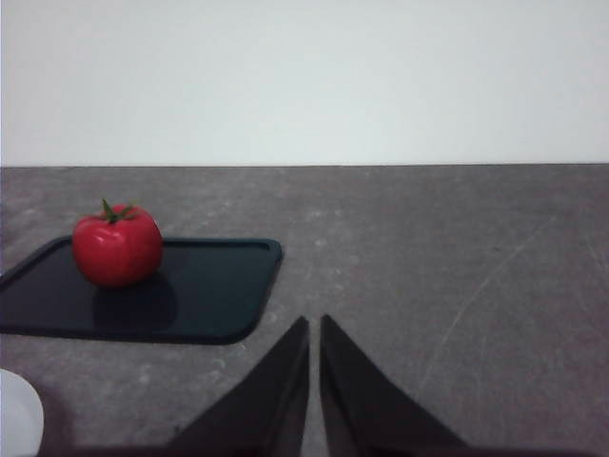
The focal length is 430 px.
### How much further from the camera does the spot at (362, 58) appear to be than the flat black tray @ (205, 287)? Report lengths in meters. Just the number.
0.245

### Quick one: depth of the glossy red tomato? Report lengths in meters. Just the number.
0.372

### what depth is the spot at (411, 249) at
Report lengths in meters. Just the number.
0.456

